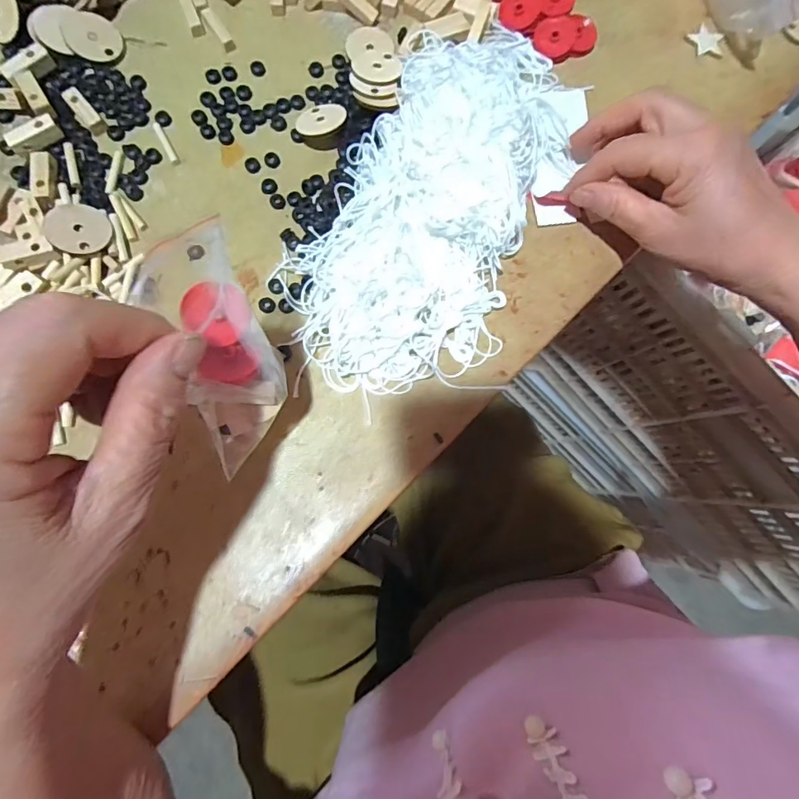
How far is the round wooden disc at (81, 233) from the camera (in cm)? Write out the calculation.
Edge pixels: (41, 230), (113, 230)
Physical size ≈ 4.4 cm
Apparent size = 113 - 41 = 72 px
Focal length ≈ 470 px
Depth = focal length × physical size / apparent size = 470 × 4.4 / 72 = 28.7 cm
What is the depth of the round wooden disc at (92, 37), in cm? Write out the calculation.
Edge pixels: (60, 21), (124, 53)
Physical size ≈ 4.8 cm
Apparent size = √((124 - 60)² + (53 - 21)²) = 72 px
Depth = focal length × physical size / apparent size = 470 × 4.8 / 72 = 31.3 cm
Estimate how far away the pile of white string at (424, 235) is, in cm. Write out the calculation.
Edge pixels: (541, 54), (337, 390)
Physical size ≈ 24.9 cm
Apparent size = √((541 - 337)² + (390 - 54)²) = 393 px
Depth = focal length × physical size / apparent size = 470 × 24.9 / 393 = 29.8 cm
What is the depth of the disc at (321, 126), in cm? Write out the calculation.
Edge pixels: (294, 126), (345, 126)
Physical size ≈ 3.4 cm
Apparent size = 345 - 294 = 51 px
Depth = focal length × physical size / apparent size = 470 × 3.4 / 51 = 31.3 cm
